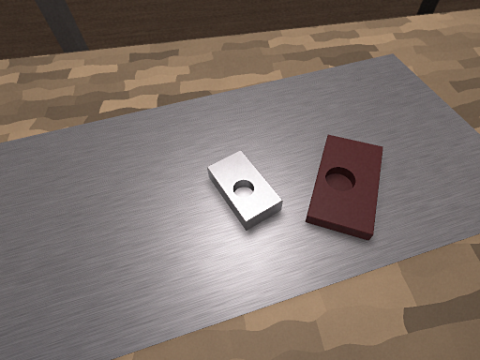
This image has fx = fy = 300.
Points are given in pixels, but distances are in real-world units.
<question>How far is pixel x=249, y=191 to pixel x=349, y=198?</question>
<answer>8 centimeters</answer>
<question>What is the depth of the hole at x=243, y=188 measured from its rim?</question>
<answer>1 centimeter</answer>
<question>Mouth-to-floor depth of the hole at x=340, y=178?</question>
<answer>1 centimeter</answer>
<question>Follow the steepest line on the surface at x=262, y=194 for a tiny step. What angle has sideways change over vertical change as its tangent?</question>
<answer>90°</answer>
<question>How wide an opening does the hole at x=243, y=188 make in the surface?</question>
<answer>2 centimeters</answer>
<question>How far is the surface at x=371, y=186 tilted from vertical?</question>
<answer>90°</answer>
